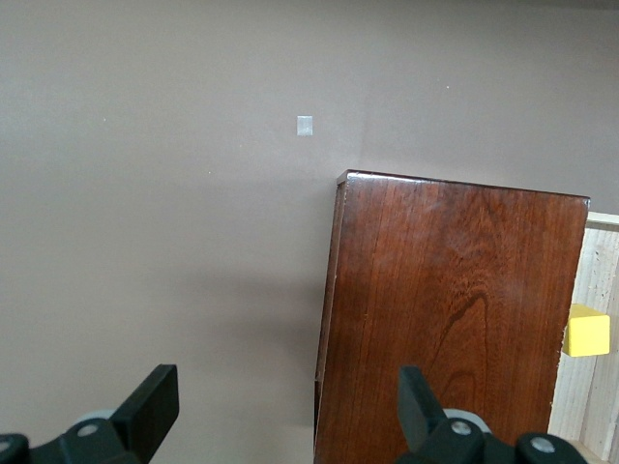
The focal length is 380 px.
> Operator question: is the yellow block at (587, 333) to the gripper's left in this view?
No
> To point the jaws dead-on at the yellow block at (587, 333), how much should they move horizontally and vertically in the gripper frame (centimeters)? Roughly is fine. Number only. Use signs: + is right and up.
34, -8
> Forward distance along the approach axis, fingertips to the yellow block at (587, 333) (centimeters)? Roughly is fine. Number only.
28
